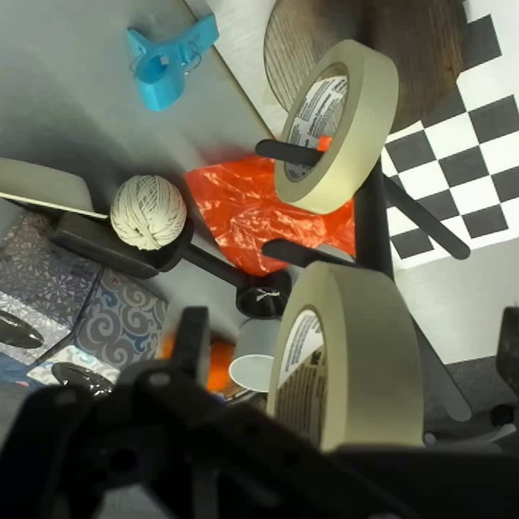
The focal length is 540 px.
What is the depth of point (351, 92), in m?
0.314
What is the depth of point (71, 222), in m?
0.619
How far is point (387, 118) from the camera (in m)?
0.307
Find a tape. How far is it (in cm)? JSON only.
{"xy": [319, 187], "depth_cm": 33.1}
